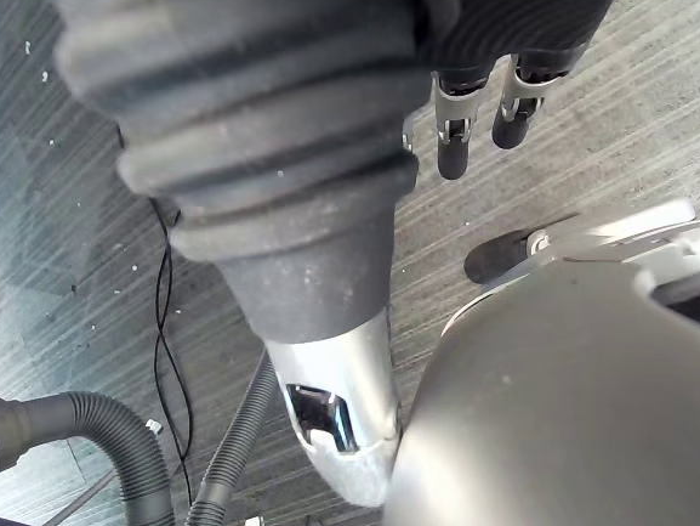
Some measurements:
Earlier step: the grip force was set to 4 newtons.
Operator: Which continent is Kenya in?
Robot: Kenya is in Africa.
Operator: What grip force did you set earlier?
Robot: 4 newtons.
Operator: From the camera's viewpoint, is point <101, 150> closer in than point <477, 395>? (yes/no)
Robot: No
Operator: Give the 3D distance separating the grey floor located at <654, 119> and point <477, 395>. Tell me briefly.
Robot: Measured point to point, the grey floor located at <654, 119> and point <477, 395> are 0.634 meters apart.
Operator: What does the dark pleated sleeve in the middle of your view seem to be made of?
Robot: It seems to be made of flexible rubber or a similar soft plastic.
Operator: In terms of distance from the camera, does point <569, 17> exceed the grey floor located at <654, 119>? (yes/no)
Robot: No
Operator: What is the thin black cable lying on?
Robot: The grey floor.
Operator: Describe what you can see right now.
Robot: I see robotic hand parts with dark fingertips, a dark pleated sleeve and a smooth metallic shell above a streaky grey floor, with ribbed hoses and a thin black cable at the lower left.
